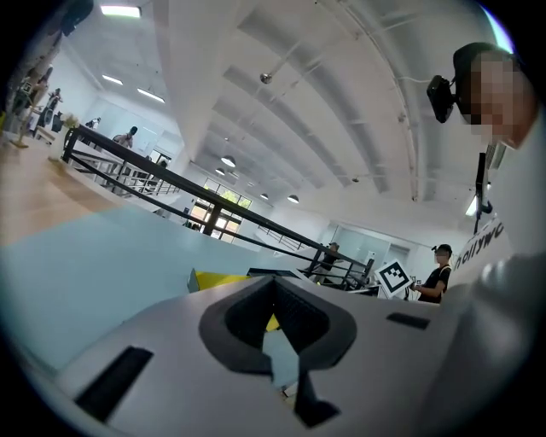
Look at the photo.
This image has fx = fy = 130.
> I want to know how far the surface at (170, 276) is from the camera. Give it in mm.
It's 293 millimeters away.
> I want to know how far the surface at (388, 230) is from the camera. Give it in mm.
Depth: 3181 millimeters.
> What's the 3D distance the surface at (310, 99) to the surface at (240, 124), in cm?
About 259.2 centimeters, straight-line.
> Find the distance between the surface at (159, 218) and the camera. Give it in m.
Somewhere near 0.607 meters.
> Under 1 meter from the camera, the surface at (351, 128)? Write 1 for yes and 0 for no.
0
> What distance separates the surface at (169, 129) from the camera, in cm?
The camera is 319.7 centimeters from the surface at (169, 129).
